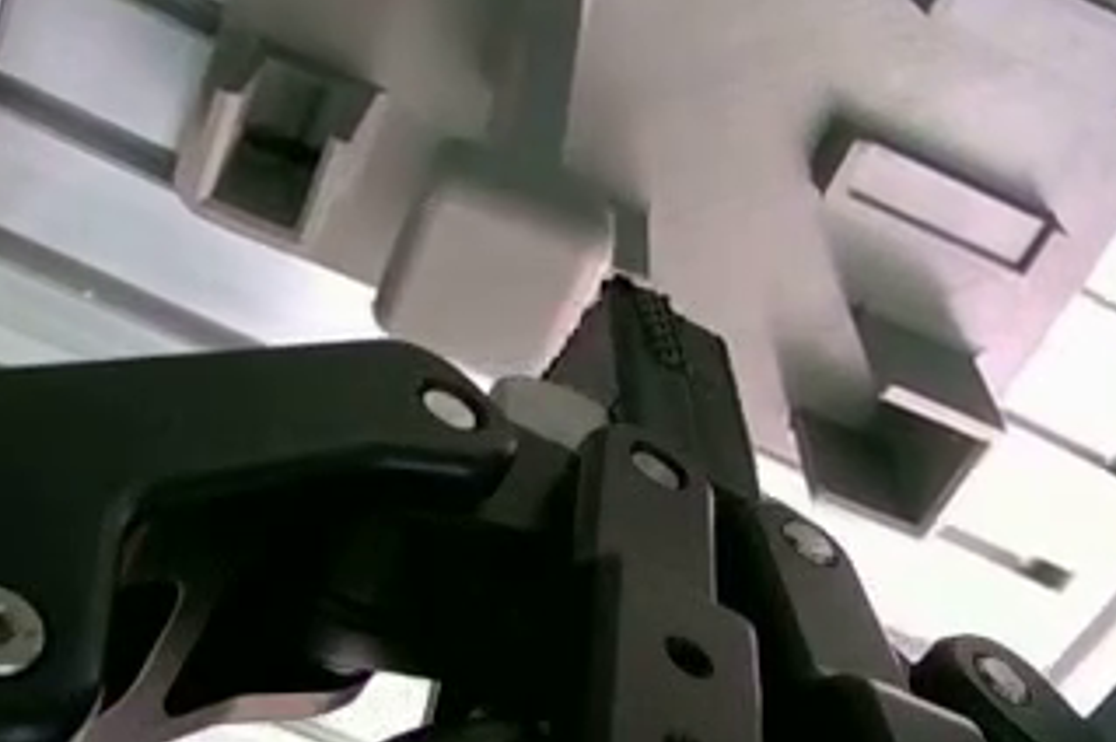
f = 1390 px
Give me the width of the grey holder block at (278, 138), please. Answer in millimetres. Number only.
Answer: 36
